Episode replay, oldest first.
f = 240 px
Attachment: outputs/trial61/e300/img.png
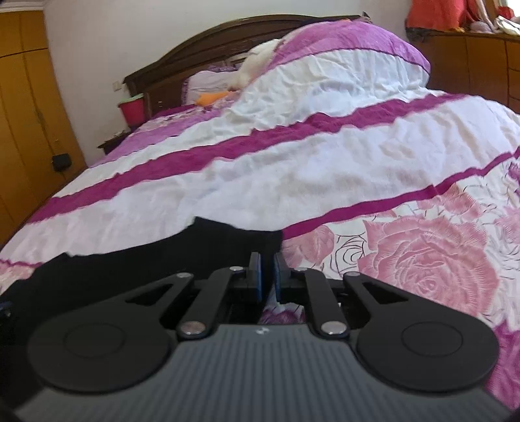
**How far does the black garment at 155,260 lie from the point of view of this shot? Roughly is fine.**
~0.23 m

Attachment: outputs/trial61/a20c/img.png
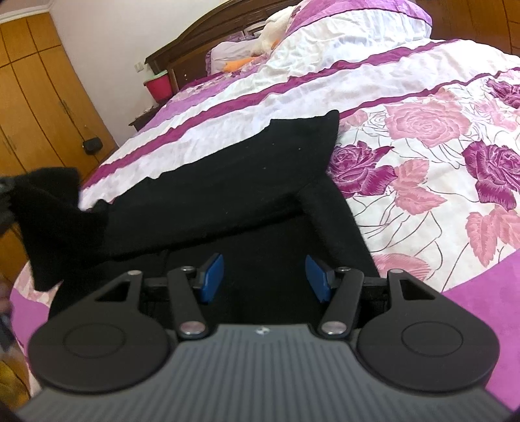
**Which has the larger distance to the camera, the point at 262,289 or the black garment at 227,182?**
the black garment at 227,182

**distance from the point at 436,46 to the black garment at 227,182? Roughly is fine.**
~0.61 m

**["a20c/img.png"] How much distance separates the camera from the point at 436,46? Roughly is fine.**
~0.40 m

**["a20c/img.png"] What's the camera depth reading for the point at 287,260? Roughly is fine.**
~0.17 m

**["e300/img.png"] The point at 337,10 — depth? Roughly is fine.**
~1.48 m

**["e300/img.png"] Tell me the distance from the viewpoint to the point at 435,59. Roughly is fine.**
~1.27 m

